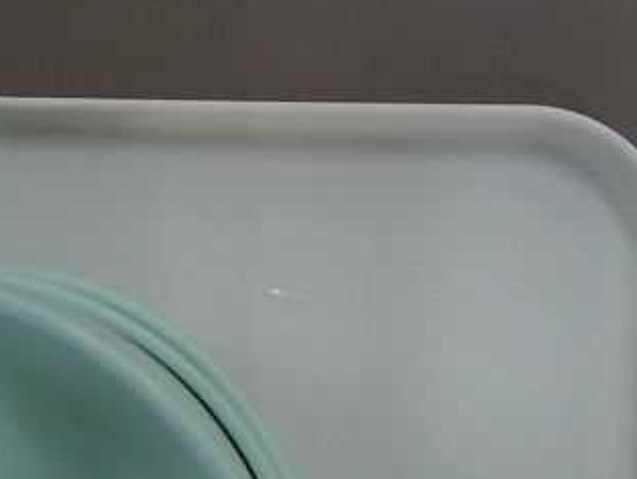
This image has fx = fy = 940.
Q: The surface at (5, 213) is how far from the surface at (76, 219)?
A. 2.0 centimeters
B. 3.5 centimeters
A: A.
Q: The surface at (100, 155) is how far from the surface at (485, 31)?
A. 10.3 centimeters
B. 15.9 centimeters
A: A.
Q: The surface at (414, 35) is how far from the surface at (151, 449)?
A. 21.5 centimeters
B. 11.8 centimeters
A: B.
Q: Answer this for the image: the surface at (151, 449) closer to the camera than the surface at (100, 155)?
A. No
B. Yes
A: B.
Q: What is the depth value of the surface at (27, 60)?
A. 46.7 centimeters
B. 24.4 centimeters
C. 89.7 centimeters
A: B.
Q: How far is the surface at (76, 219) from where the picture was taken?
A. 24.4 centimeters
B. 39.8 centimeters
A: A.
